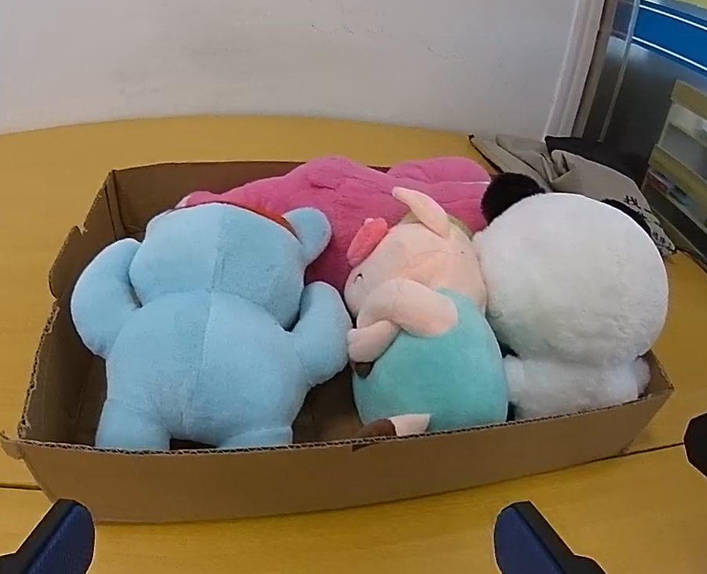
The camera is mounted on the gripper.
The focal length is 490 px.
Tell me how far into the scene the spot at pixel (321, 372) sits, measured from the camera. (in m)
0.311

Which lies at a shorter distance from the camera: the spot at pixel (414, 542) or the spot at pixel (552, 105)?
spot at pixel (414, 542)

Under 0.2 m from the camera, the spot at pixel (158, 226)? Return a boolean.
False

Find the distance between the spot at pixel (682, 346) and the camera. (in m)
0.519

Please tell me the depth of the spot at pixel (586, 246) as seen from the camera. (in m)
0.302

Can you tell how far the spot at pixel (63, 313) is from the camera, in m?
0.296

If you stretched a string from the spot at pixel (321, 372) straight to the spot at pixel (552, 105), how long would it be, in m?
0.989

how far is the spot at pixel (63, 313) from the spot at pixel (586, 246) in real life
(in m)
0.363

